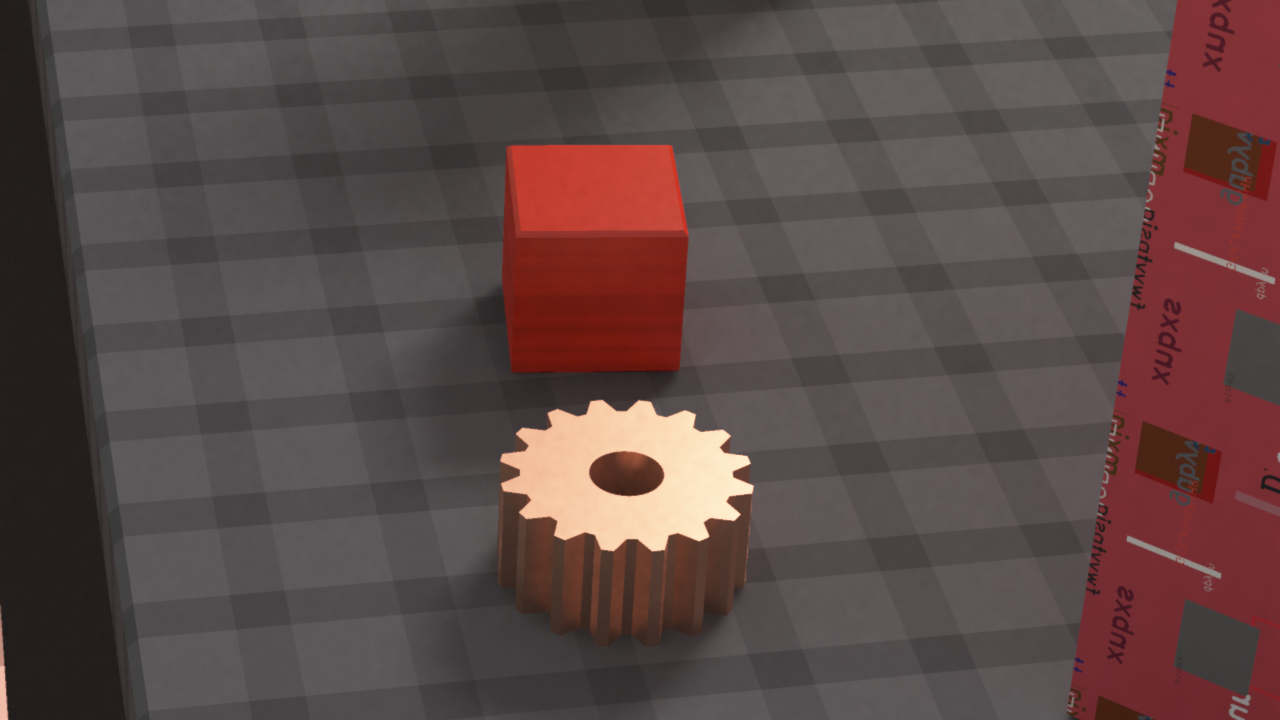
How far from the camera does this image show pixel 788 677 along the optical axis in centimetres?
61.6

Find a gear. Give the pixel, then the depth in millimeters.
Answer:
(623, 522), 615 millimeters

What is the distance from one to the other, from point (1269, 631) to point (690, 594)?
0.335 feet

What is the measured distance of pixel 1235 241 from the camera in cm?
54.6

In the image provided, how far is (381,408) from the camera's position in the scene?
2.215ft

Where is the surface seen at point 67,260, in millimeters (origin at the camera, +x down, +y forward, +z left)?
(-21, 741, 119)

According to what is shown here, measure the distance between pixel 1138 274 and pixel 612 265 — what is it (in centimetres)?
14.2

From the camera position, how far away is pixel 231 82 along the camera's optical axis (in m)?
0.772

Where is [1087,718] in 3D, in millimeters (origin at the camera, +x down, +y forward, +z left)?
(61, 608, -77)

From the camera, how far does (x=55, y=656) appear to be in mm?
1367

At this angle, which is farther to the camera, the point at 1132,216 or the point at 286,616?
the point at 1132,216

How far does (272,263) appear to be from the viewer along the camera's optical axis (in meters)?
0.714

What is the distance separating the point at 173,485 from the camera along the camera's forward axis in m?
0.652

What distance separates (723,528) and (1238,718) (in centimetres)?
9.4

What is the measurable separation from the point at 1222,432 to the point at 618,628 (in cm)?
11.7

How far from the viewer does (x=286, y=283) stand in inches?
27.89

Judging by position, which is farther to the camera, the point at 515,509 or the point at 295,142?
the point at 295,142

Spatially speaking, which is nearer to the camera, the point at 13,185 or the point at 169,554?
the point at 169,554
